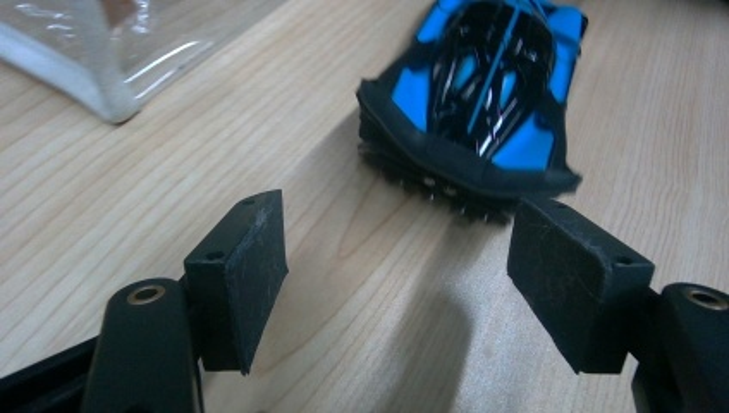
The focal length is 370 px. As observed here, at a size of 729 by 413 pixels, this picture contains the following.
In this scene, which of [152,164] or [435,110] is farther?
[152,164]

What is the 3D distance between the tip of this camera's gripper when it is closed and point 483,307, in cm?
3.7

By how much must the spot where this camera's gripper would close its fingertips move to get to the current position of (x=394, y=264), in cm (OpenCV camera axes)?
(0.0, 1.1, 0.6)

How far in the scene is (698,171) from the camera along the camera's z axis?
0.164m

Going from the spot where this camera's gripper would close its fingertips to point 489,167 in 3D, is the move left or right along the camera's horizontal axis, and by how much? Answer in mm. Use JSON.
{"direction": "right", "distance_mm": 21}

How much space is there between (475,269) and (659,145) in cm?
11.8

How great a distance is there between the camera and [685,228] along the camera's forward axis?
14.6 centimetres

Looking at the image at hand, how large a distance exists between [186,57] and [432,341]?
0.467 feet

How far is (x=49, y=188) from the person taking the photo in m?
0.114

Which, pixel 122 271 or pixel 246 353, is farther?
pixel 122 271

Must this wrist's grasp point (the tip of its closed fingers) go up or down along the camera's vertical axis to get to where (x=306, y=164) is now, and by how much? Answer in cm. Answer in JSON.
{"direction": "up", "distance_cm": 2.3}

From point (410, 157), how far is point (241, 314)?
0.201 ft

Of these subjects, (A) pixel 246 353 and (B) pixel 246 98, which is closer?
(A) pixel 246 353

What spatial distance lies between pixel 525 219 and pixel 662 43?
0.207 meters

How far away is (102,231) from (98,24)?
9.8 cm

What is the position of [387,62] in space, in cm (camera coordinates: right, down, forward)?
(1.0, -6.5, 16.8)

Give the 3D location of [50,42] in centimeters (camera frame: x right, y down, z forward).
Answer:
(-12.2, -6.4, 14.4)

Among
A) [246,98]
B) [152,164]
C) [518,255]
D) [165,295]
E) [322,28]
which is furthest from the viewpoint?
[322,28]

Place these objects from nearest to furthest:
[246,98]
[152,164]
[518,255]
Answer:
[518,255] < [152,164] < [246,98]

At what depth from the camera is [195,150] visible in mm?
129

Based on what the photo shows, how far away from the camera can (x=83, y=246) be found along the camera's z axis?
10.7 cm

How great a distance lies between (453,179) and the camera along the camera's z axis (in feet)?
0.333

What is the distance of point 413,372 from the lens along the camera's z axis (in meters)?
0.103

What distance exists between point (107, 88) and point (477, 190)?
0.446 feet

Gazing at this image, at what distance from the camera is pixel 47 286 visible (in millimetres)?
100

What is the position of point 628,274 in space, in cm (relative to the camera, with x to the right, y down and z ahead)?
(4.4, 1.1, 6.2)

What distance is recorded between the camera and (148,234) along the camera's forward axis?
111 millimetres
